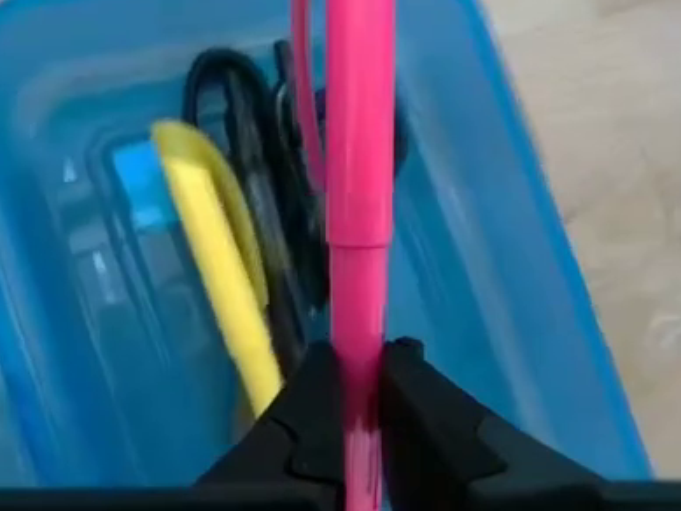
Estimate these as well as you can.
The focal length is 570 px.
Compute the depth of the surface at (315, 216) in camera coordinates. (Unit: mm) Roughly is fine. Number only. 175
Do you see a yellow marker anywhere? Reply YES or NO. YES
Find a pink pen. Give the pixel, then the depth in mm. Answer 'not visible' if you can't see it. (359, 133), 87 mm
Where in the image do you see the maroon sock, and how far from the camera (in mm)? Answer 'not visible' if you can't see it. not visible
